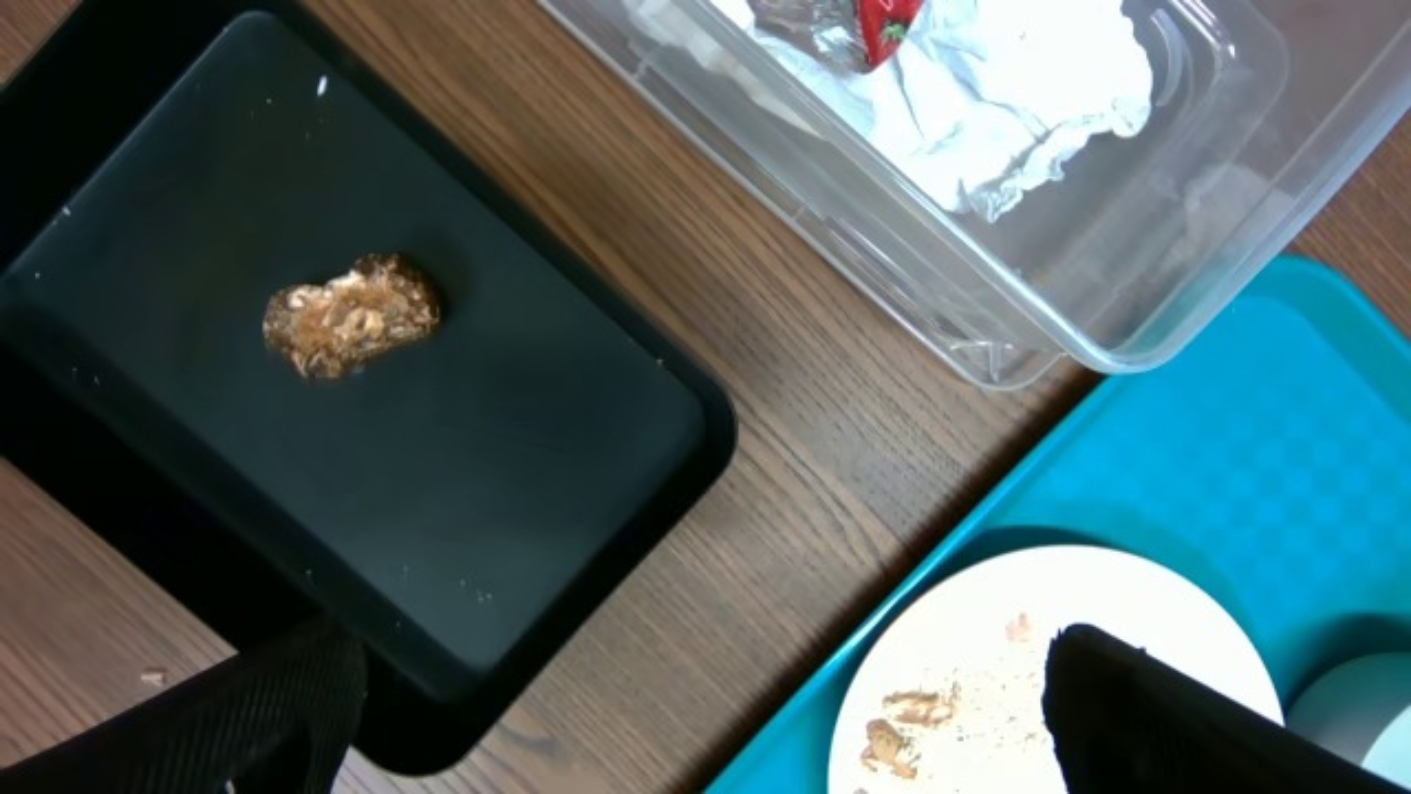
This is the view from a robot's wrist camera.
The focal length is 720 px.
Query: If I'm looking through this camera, how far away is the brown food scrap at (340,323)? Reply in plain English.
Result: The camera's distance to the brown food scrap at (340,323) comes out to 27.2 cm.
Query: Measure the width of the brown food scrap at (340,323) from the image. Reply in plain English.
Result: To grasp the brown food scrap at (340,323), the gripper must open about 3.3 cm.
Query: Sanity check: how long is the brown food scrap at (340,323) really? Reply in plain English.
Result: The span of the brown food scrap at (340,323) along its longest direction is 6.6 cm.
